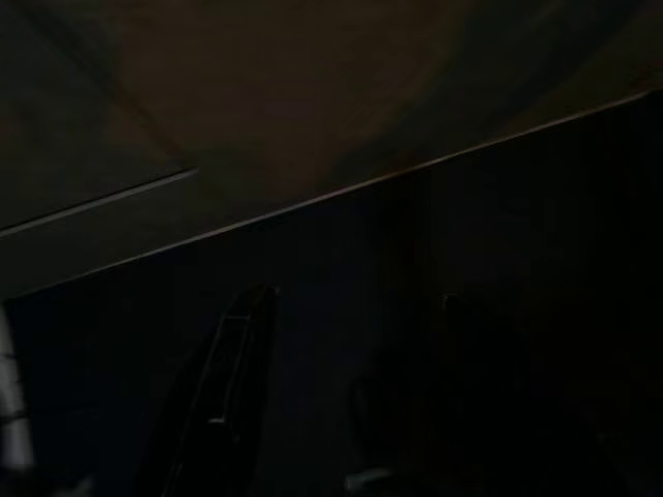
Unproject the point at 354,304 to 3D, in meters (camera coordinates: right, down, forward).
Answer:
(0.037, 0.102, 0.715)

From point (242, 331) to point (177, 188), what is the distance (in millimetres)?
464

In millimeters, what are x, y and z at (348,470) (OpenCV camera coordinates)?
(25, 372, 681)

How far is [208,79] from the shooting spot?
307 mm

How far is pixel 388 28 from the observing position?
30.6cm

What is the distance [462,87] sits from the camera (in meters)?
0.443

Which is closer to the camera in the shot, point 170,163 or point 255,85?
point 255,85

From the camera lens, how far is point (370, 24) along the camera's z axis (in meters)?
0.296

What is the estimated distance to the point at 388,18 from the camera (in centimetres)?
29.4

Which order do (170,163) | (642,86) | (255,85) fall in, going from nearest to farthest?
(255,85)
(170,163)
(642,86)

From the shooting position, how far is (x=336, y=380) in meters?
0.699

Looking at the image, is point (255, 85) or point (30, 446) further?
point (30, 446)

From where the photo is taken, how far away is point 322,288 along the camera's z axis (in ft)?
2.366

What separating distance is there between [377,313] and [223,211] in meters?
0.306

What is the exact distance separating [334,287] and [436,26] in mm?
475

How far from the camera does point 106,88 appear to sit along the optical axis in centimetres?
28.5

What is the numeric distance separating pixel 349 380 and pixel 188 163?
446 millimetres

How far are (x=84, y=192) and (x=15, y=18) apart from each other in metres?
0.261

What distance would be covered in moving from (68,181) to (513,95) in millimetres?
510

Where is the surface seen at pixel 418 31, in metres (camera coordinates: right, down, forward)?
(0.066, -0.166, 0.320)

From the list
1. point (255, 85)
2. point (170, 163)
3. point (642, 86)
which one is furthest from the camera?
point (642, 86)

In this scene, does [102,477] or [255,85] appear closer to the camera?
[255,85]

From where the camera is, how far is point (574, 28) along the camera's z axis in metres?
0.383
